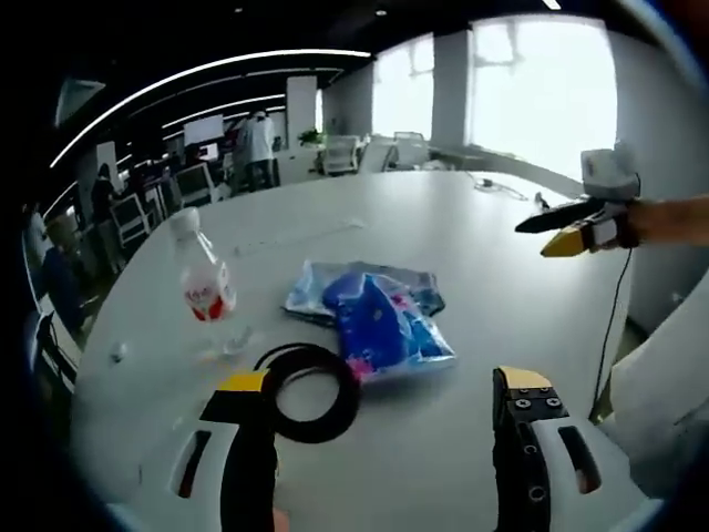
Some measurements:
In this image, the depth of point x=541, y=136 is roughly 161.0 cm.
From point x=541, y=136 to point x=507, y=351 it is 247.0 cm.
Measured from the camera, point x=410, y=256 is 44.1 cm away.
